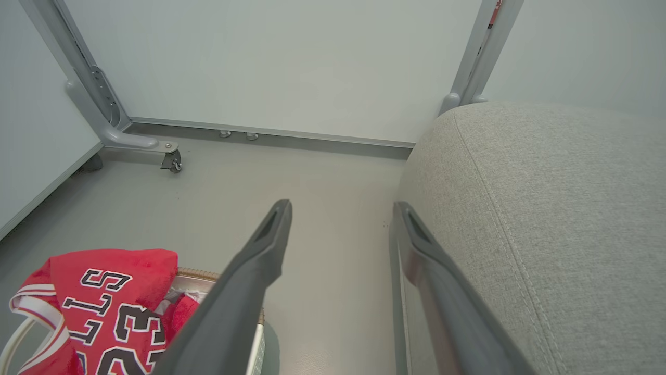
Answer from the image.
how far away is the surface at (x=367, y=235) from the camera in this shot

0.617 metres from the camera.

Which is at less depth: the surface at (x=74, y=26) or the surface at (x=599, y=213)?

The surface at (x=599, y=213) is closer to the camera.

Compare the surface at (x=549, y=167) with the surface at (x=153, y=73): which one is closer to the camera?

That would be the surface at (x=549, y=167).

